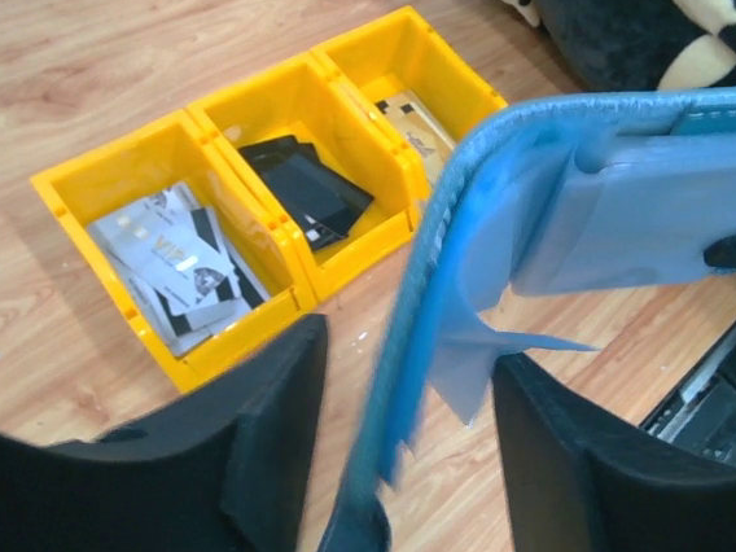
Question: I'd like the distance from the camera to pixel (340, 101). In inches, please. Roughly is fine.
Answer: Maybe 19 inches.

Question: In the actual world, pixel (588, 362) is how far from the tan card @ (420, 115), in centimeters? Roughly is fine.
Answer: Roughly 29 centimeters in a straight line.

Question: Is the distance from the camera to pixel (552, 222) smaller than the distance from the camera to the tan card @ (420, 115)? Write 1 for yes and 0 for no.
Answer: 1

